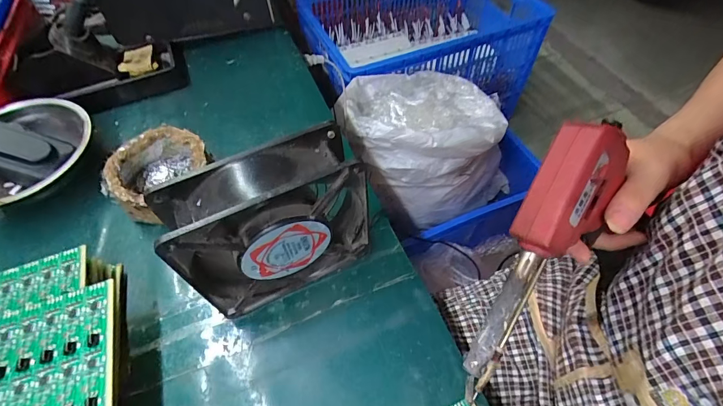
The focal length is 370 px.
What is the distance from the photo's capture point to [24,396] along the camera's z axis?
0.21m

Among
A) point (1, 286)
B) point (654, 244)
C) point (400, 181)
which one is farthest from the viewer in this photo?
point (400, 181)

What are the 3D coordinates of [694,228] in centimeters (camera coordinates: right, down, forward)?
(18.8, 1.4, 20.8)

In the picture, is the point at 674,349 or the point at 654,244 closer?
the point at 674,349

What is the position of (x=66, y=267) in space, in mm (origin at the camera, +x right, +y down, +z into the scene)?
(-212, 46, 265)

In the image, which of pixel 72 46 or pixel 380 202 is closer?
pixel 72 46

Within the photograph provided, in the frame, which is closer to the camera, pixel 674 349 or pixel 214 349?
pixel 674 349

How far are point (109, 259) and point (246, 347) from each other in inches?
5.80

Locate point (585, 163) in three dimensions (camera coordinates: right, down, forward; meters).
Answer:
(0.128, -0.023, 0.211)

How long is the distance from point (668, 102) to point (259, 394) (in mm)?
2085

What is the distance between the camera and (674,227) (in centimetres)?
22.3

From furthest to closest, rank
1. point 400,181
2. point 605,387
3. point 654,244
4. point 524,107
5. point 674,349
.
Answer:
point 524,107
point 400,181
point 605,387
point 654,244
point 674,349

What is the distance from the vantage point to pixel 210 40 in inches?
17.53

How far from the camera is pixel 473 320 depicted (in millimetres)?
377

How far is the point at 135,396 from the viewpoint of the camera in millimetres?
250

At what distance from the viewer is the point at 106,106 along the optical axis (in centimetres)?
39.6

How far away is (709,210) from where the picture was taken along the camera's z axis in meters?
0.20

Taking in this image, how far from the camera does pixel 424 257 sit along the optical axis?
90.0 centimetres

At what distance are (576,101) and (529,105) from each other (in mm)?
201

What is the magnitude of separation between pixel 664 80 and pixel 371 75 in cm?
160.1

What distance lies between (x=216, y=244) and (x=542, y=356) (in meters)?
0.32

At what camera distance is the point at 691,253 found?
0.680 feet

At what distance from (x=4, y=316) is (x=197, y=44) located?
332mm
